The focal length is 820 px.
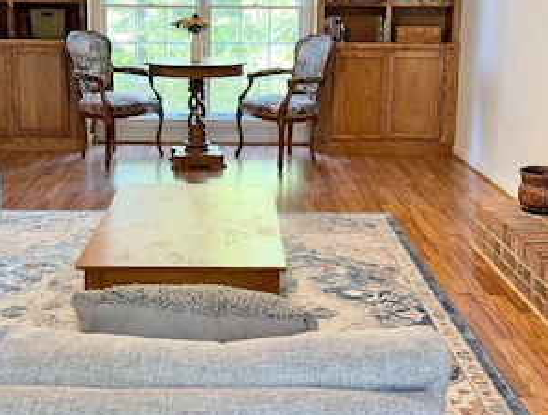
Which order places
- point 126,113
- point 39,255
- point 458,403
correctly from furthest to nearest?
point 126,113 > point 39,255 > point 458,403

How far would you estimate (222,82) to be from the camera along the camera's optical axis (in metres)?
6.97

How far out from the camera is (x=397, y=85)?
6.59 meters

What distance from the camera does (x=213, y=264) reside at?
3036 mm

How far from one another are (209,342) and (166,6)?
5.60m

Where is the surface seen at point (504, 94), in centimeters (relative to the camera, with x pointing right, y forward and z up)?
(155, 556, 76)

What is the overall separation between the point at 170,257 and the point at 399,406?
1.90 m

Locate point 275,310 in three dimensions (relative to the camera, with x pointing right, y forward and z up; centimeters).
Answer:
(0, 158, -19)

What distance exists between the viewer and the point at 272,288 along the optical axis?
3058 millimetres

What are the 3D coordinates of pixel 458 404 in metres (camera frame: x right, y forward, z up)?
(0.60, 2.77, -0.64)

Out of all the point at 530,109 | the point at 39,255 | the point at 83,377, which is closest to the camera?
the point at 83,377

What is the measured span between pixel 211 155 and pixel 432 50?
6.59 ft

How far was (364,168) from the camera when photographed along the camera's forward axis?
612 centimetres

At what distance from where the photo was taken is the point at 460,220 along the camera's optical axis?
4.87 m

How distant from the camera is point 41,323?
3257 mm

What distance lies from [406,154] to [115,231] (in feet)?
12.3

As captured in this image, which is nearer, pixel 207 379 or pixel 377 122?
pixel 207 379

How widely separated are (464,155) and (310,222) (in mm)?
2228

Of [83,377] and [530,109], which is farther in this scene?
[530,109]

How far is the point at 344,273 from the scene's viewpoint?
391 centimetres

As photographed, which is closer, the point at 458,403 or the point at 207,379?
the point at 207,379

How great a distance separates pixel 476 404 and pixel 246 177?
10.4 feet

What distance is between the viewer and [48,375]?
134 centimetres
